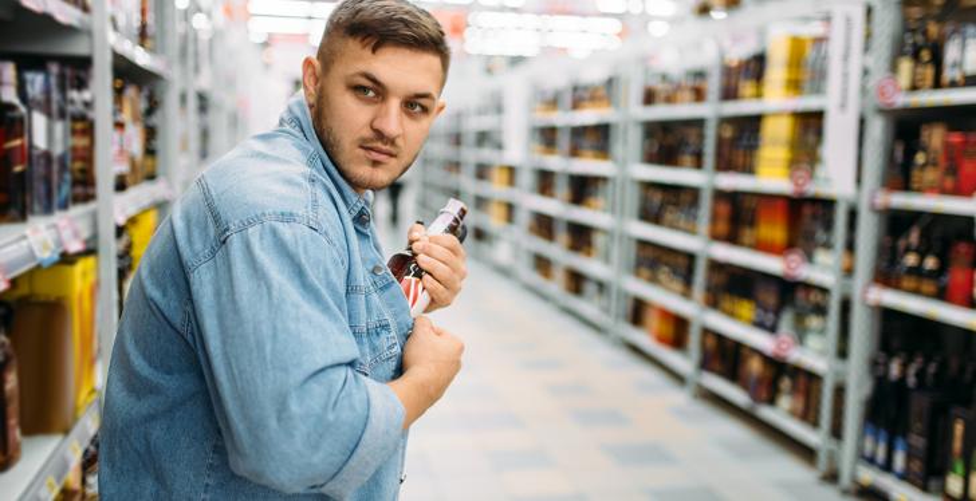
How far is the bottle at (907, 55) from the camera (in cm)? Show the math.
Edges: (909, 28), (901, 90)
Physical size: about 25.5 cm
Apparent size = sqrt((909 - 901)^2 + (90 - 28)^2) = 63 px
Focal length: about 810 px
Distance from the camera = focal length * physical size / apparent size = 810 * 25.5 / 63 = 327.9 cm
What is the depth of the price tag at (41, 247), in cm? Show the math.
Edges: (37, 223), (52, 263)
Physical size: about 8.0 cm
Apparent size = sqrt((52 - 37)^2 + (263 - 223)^2) = 43 px
Distance from the camera = focal length * physical size / apparent size = 810 * 8.0 / 43 = 150.7 cm
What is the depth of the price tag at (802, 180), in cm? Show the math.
Edges: (801, 164), (801, 196)
Physical size: about 15.4 cm
Apparent size = 196 - 164 = 32 px
Distance from the camera = focal length * physical size / apparent size = 810 * 15.4 / 32 = 389.8 cm
